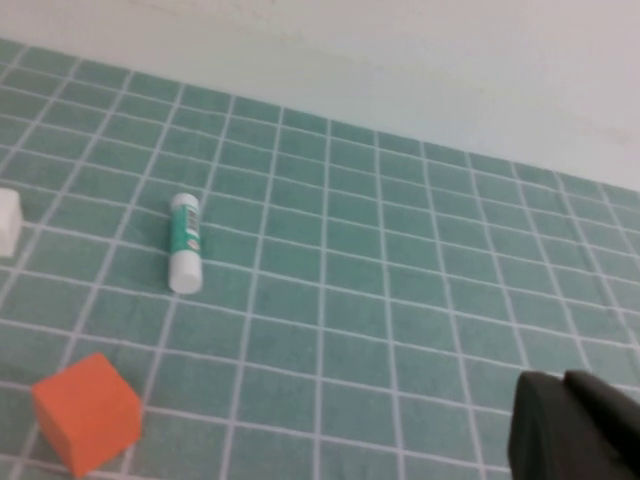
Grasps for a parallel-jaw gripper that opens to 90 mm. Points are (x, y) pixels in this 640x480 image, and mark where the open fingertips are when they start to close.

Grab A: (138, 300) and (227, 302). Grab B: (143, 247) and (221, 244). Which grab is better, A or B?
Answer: B

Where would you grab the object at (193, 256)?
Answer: [[153, 244], [213, 248]]

